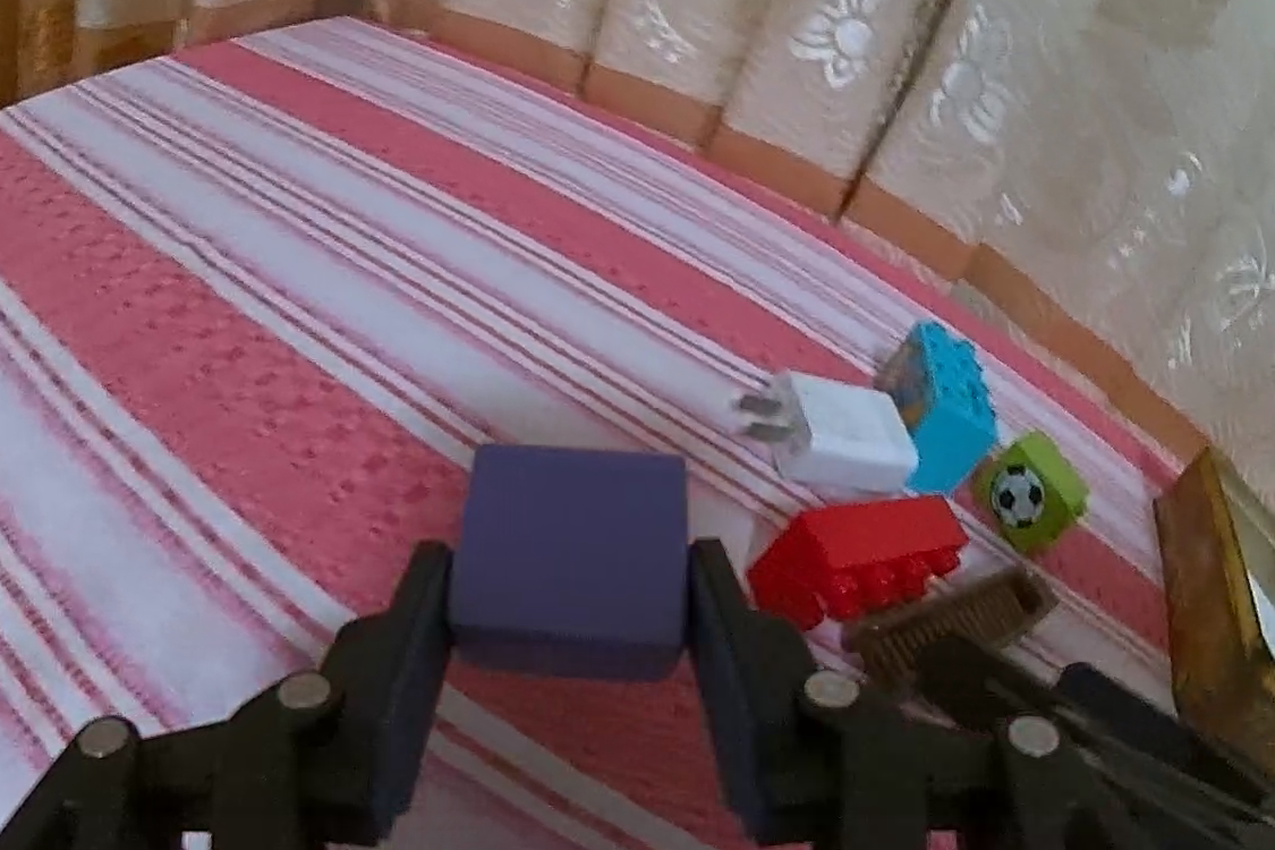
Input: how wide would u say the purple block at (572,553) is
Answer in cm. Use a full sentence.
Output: The physical width of the purple block at (572,553) comes out to 3.8 centimeters.
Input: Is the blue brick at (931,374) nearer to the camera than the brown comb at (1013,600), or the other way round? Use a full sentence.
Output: Looking at the brown comb at (1013,600) and the blue brick at (931,374), what sits nearer the lens is the brown comb.
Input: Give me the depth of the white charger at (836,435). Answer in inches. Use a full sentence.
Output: Seen from the camera, the white charger at (836,435) lies at a depth of 8.3 inches.
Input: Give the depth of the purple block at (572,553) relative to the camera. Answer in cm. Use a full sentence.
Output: From where the picture was taken, the purple block at (572,553) is about 11.1 centimeters away.
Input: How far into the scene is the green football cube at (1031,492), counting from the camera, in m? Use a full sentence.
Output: The distance between the lens and the green football cube at (1031,492) is 0.232 meters.
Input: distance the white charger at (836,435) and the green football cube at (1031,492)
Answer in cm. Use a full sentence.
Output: The white charger at (836,435) and the green football cube at (1031,492) sit about 10.6 centimeters from each other.
